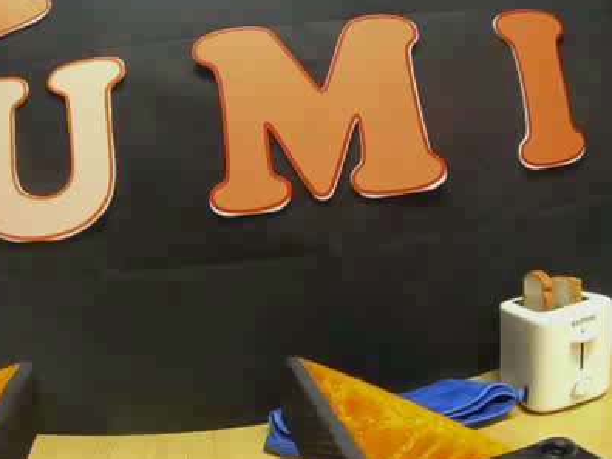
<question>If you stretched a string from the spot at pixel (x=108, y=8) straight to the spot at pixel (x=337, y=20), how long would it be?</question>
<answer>Approx. 0.375 m.</answer>
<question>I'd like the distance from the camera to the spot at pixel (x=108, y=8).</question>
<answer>Approx. 0.676 m.</answer>
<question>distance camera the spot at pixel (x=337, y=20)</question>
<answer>Approx. 0.715 m.</answer>
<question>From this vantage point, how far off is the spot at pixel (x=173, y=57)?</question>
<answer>Approx. 0.677 m.</answer>
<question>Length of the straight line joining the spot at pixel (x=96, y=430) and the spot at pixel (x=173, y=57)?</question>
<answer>Approx. 0.663 m.</answer>
